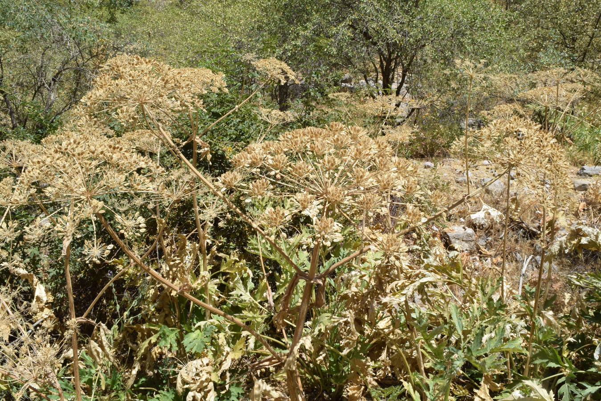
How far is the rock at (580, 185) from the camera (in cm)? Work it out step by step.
Edge pixels: (573, 183), (589, 183)
Actual span: about 26.8 cm
Span in pixels = 589 - 573 = 16 px
Focal length: about 410 px
Distance = focal length * actual span / span in pixels = 410 * 26.8 / 16 = 686.8 cm
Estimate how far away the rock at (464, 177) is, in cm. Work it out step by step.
Edge pixels: (455, 177), (473, 177)
Actual span: about 35.7 cm
Span in pixels = 473 - 455 = 18 px
Distance = focal length * actual span / span in pixels = 410 * 35.7 / 18 = 813.2 cm
